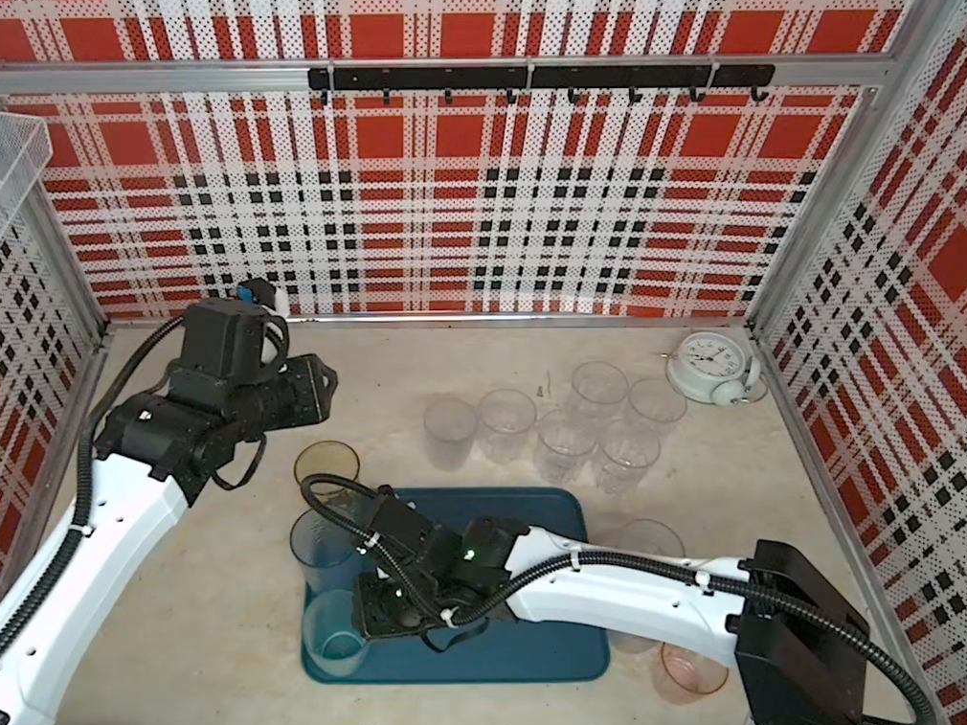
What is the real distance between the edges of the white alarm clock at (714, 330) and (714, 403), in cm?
13.0
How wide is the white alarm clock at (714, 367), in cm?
13.9
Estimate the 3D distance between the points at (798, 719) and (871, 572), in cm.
66.6
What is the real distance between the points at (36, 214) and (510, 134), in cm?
71.4
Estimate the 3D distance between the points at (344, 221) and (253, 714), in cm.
72.6
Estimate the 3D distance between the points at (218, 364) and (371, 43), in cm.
56.6
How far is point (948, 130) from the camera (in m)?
0.848
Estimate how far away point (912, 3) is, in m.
0.859
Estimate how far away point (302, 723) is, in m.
0.819
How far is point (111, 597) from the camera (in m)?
0.473
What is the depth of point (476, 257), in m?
1.202
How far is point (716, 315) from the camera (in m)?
1.262
